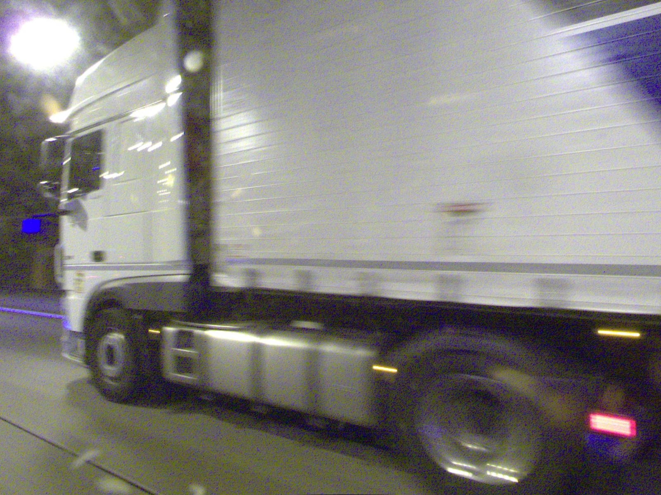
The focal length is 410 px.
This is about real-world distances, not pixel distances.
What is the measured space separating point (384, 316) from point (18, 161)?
16367mm

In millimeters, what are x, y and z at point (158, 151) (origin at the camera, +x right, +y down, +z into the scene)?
(-1669, -901, 4023)

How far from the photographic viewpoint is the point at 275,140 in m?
3.80

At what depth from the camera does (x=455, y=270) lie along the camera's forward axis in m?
2.24

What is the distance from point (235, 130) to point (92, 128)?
191 centimetres

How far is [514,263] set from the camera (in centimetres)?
208

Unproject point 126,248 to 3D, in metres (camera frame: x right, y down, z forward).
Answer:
(-2.12, 0.01, 4.29)

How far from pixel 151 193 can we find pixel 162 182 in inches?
7.6

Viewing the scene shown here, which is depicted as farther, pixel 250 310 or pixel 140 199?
pixel 140 199

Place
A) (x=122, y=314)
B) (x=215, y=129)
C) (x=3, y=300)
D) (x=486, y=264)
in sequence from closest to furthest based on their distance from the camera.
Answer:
(x=486, y=264) < (x=215, y=129) < (x=122, y=314) < (x=3, y=300)

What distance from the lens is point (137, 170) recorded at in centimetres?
416

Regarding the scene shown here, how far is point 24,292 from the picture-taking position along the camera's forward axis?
1836 centimetres

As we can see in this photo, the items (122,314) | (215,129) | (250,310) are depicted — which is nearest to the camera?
(250,310)

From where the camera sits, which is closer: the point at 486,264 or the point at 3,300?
the point at 486,264

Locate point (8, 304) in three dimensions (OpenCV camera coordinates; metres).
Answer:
(-10.60, 1.82, 13.72)

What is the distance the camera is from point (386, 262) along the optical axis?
2464 mm

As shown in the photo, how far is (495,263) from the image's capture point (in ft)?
7.03

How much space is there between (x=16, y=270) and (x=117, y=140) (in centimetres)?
2226

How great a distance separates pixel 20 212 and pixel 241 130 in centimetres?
2338

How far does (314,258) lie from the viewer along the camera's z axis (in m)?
2.88

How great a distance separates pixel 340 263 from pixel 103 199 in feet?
10.2

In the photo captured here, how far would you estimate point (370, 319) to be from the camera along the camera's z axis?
4475 mm

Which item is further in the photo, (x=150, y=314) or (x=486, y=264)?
(x=150, y=314)
